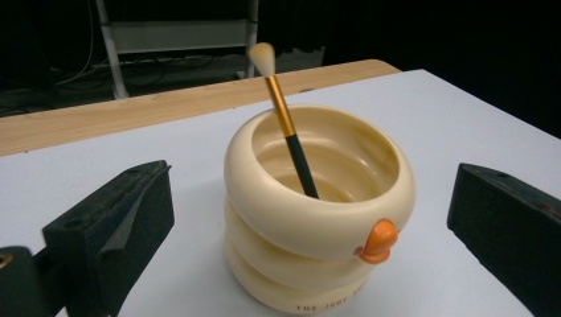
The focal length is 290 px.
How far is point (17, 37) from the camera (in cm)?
111.7
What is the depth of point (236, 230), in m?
0.155
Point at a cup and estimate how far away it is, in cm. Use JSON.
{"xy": [306, 243], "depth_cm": 12.5}
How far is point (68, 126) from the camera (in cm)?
31.1
